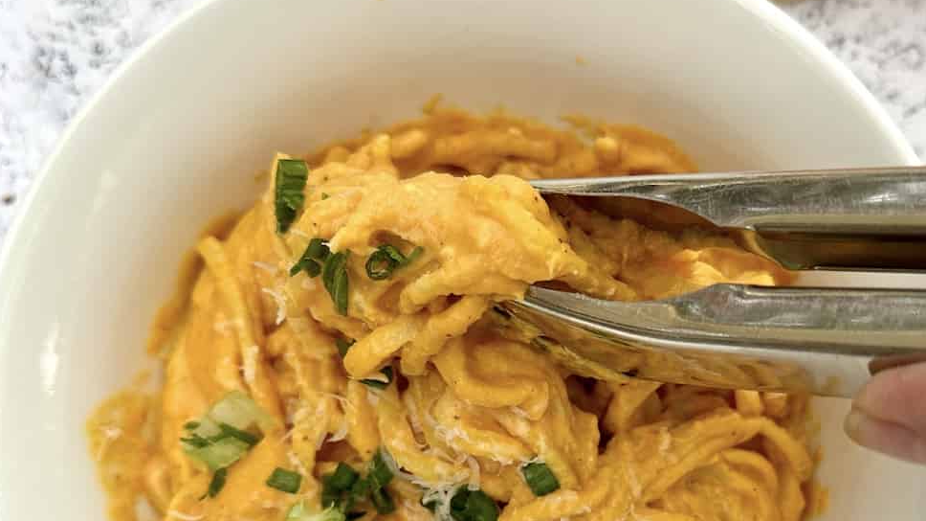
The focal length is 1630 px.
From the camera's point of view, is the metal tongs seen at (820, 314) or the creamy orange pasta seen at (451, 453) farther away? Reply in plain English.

The creamy orange pasta is further.

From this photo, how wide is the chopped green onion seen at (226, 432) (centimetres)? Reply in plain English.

1.2 centimeters or so.

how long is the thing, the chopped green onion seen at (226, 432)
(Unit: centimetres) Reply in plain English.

Maybe 1.8 centimeters.

